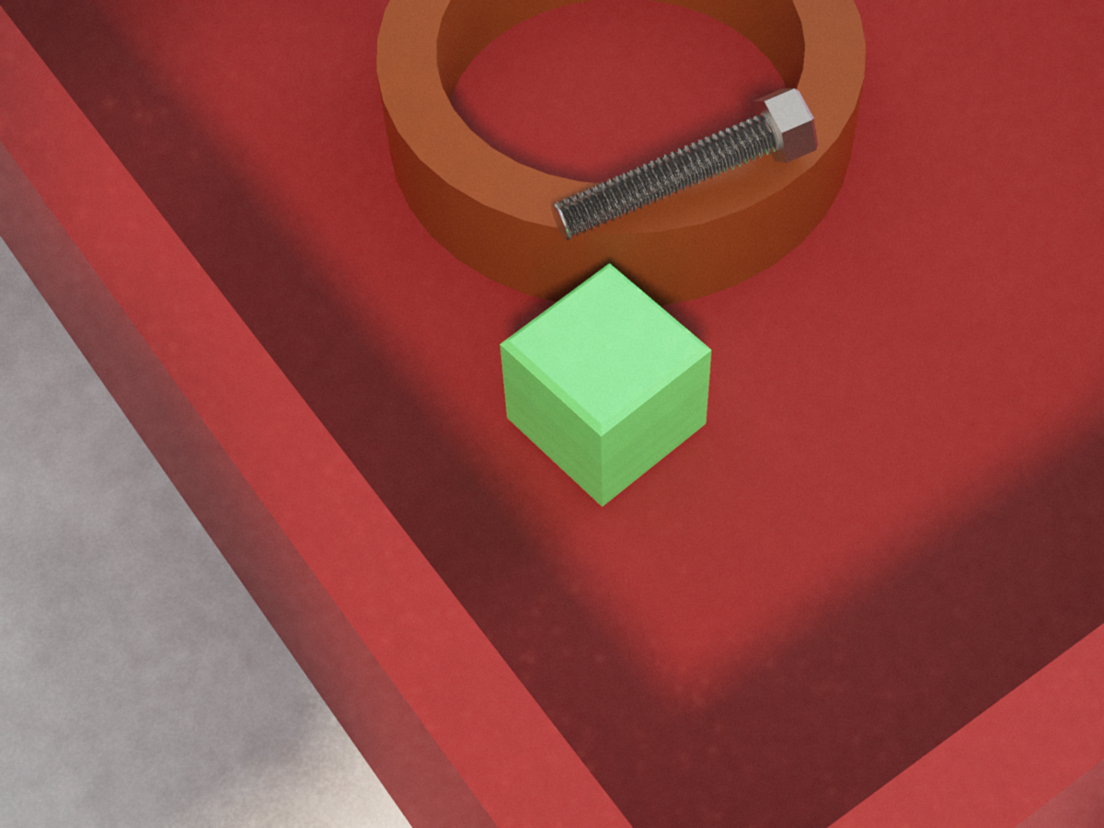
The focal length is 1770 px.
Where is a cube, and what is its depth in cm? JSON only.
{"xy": [605, 383], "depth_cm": 31.6}
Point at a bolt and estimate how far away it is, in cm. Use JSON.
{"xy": [698, 162], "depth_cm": 33.5}
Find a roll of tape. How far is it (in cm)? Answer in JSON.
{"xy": [647, 242], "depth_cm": 34.1}
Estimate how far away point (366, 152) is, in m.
0.38
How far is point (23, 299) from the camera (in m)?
0.37
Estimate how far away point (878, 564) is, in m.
0.33
